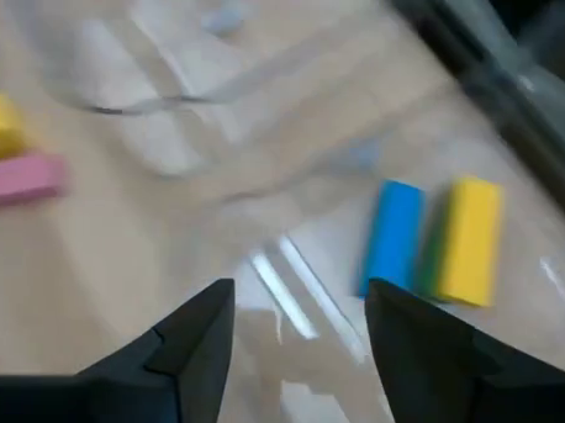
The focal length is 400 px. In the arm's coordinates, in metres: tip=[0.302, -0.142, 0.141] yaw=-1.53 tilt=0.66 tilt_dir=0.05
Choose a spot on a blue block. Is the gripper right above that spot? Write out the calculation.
Blue block: at (396, 237)
Going straight down, the gripper lands at: (283, 323)
Error right in the image: about 0.070 m
Error up in the image: about 0.051 m
Image right, in the arm's axes = (cos(yaw), sin(yaw)) = (cos(-1.53), sin(-1.53)) = (0.041, -0.999)
Image up, in the arm's axes = (-sin(yaw), cos(yaw)) = (0.999, 0.041)
Move = error right * image right + error up * image up = 0.070 * (0.041, -0.999) + 0.051 * (0.999, 0.041) = (0.054, -0.068) m
New position = tip + move = (0.302, -0.142) + (0.054, -0.068) = (0.356, -0.210) m
Length of the move = sqrt(0.054^2 + (-0.068)^2) = 0.087 m
Lined up (within 0.02 m)? 0.087 >= 0.02, so no
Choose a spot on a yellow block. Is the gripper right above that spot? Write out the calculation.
Yellow block: at (468, 241)
Going straight down, the gripper lands at: (283, 323)
Error right in the image: about 0.109 m
Error up in the image: about 0.047 m
Image right, in the arm's axes = (cos(yaw), sin(yaw)) = (cos(-1.53), sin(-1.53)) = (0.041, -0.999)
Image up, in the arm's axes = (-sin(yaw), cos(yaw)) = (0.999, 0.041)
Move = error right * image right + error up * image up = 0.109 * (0.041, -0.999) + 0.047 * (0.999, 0.041) = (0.051, -0.107) m
New position = tip + move = (0.302, -0.142) + (0.051, -0.107) = (0.353, -0.249) m
Length of the move = sqrt(0.051^2 + (-0.107)^2) = 0.119 m
Lined up (within 0.02 m)? 0.119 >= 0.02, so no
